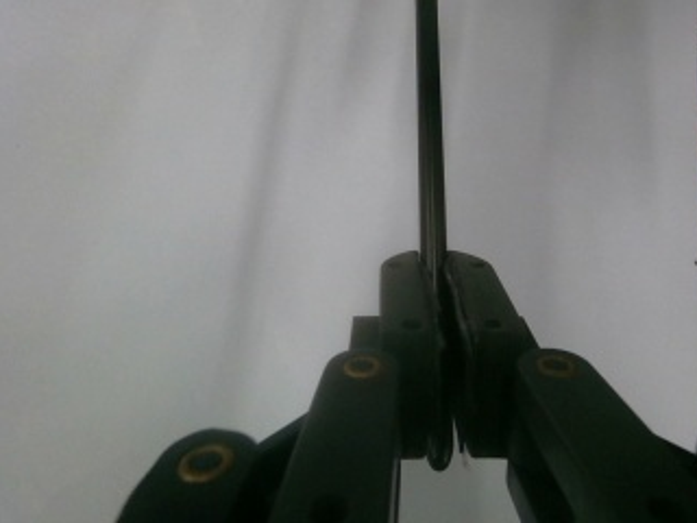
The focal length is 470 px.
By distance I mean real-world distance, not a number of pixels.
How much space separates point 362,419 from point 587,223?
16.5cm

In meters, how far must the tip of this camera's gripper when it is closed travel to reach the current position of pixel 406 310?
0.03

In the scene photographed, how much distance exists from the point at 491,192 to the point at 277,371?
10.8 centimetres

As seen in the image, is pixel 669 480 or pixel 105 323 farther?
pixel 105 323

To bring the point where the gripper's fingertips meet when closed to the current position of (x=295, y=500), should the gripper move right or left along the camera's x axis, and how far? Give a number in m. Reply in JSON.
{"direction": "left", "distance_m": 0.025}

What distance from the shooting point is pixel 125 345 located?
160mm

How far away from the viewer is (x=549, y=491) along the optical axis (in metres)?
0.06

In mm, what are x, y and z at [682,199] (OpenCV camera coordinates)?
(148, -28, 197)

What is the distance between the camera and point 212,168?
18.2cm

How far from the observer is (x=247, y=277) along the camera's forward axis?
0.558ft

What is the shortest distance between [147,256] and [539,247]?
14.6cm

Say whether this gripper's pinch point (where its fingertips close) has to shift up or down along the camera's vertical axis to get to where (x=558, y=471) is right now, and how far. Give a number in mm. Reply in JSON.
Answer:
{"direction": "down", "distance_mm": 18}

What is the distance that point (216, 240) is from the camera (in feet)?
0.57

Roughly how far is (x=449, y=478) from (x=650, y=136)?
176 millimetres

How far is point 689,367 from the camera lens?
172 mm

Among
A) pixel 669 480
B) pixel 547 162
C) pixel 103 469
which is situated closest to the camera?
pixel 669 480

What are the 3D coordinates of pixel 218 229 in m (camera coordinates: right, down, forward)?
(-0.046, -0.011, 0.175)

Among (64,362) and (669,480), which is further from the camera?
(64,362)

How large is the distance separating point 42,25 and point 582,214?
0.752 ft

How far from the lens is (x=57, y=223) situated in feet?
0.56

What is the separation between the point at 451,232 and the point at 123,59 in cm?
14.6

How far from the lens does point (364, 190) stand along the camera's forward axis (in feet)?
0.61

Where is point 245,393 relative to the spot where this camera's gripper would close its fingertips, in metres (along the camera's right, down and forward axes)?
(-0.053, 0.036, 0.045)

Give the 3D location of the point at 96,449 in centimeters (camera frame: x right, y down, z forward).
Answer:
(-7.6, 5.7, 14.9)

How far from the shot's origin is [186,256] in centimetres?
17.1

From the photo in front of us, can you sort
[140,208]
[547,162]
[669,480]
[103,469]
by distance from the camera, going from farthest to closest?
[547,162] > [140,208] > [103,469] > [669,480]

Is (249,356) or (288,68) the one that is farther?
(288,68)
